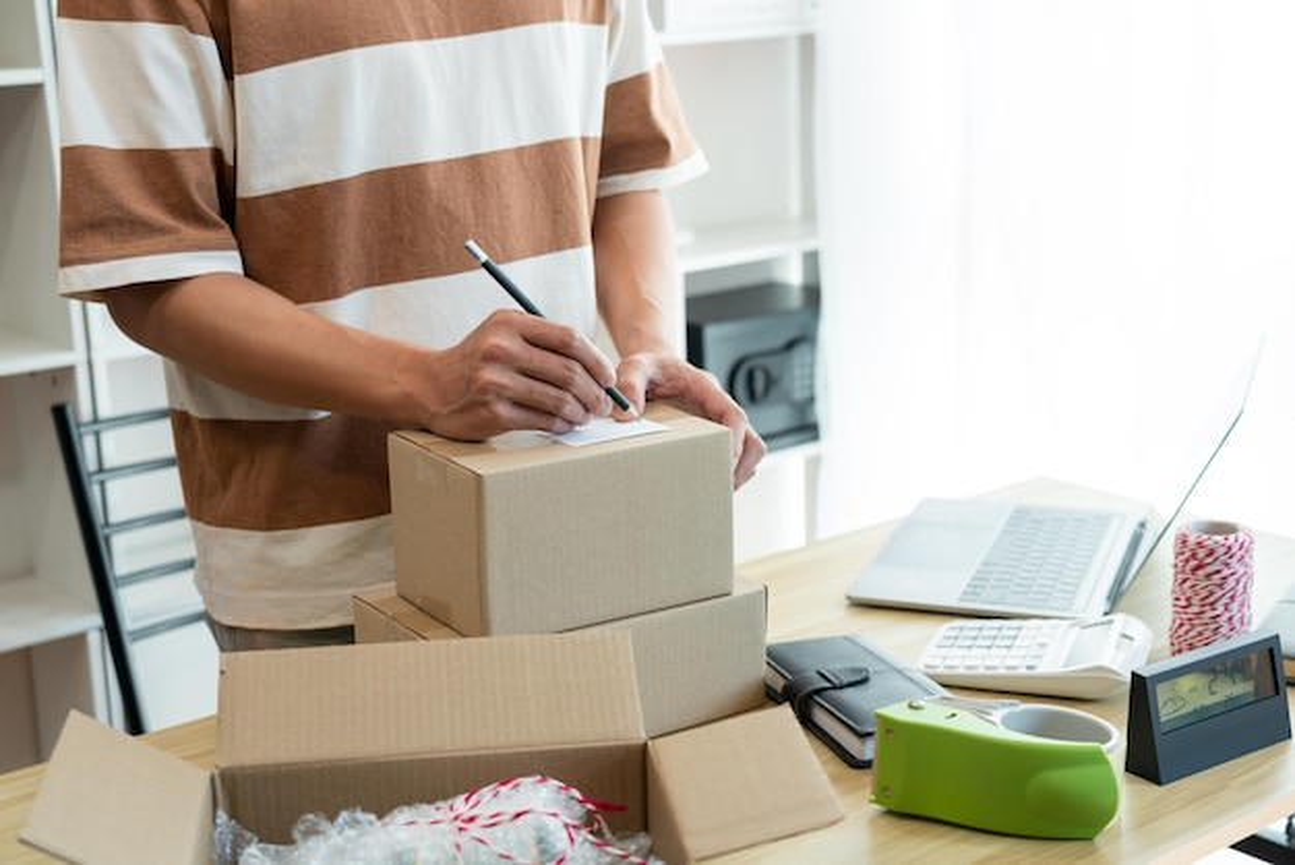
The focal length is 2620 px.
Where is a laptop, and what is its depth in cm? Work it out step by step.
Pixel: (1029, 547)
Opposite edges: (851, 601), (1240, 419)
Apparent size = √((1240 - 851)² + (601 - 419)²) = 429 px
True size ≈ 33.8 cm
Depth = focal length × true size / apparent size = 2620 × 33.8 / 429 = 206.4 cm
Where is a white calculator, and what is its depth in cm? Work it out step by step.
Pixel: (1039, 654)
Opposite edges: (919, 661), (1149, 650)
Apparent size = √((1149 - 919)² + (661 - 650)²) = 230 px
True size ≈ 16.1 cm
Depth = focal length × true size / apparent size = 2620 × 16.1 / 230 = 183.4 cm
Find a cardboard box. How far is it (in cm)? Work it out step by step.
Pixel: (663, 652)
Opposite edges: (356, 619), (762, 665)
Apparent size = √((762 - 356)² + (665 - 619)²) = 409 px
True size ≈ 27.0 cm
Depth = focal length × true size / apparent size = 2620 × 27.0 / 409 = 173.0 cm
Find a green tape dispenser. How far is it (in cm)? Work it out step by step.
Pixel: (998, 766)
Opposite edges: (878, 750), (1118, 781)
Apparent size = √((1118 - 878)² + (781 - 750)²) = 242 px
True size ≈ 14.9 cm
Depth = focal length × true size / apparent size = 2620 × 14.9 / 242 = 161.3 cm
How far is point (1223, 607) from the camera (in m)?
1.81
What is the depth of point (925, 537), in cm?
213.9
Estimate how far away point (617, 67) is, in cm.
208.6
